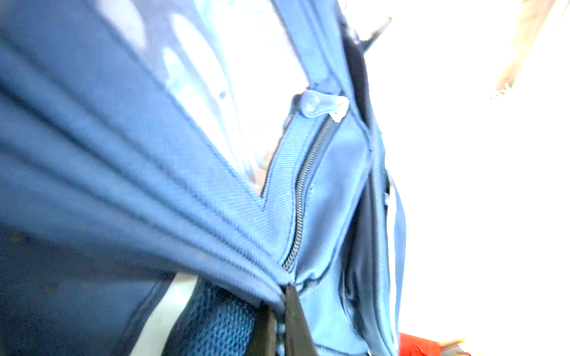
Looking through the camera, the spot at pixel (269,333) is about 6.6 cm away.
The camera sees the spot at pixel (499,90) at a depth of 58.4 cm.
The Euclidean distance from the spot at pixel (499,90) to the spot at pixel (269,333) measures 88.4 cm.
